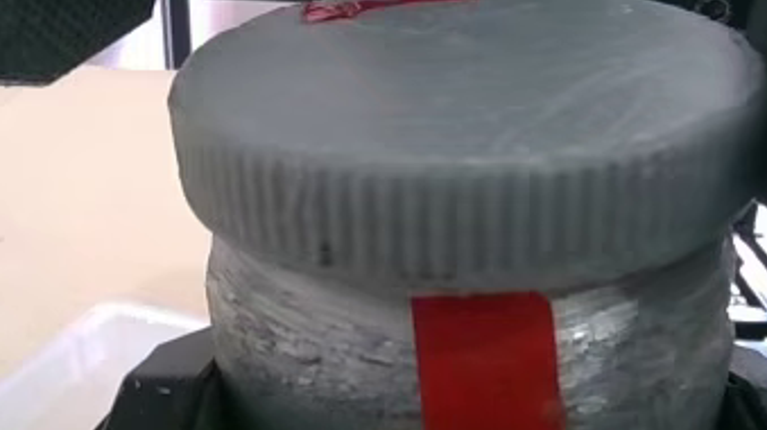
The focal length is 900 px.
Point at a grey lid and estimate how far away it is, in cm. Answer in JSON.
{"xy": [523, 139], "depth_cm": 5.9}
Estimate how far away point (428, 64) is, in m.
0.07
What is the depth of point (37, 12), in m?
0.09
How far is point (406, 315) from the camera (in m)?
0.06
